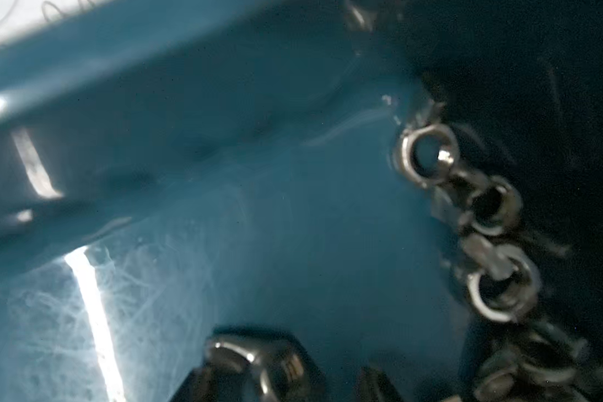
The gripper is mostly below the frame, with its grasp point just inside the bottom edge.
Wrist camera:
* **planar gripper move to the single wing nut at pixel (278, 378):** Left: 0.1 inches, then up: 0.1 inches
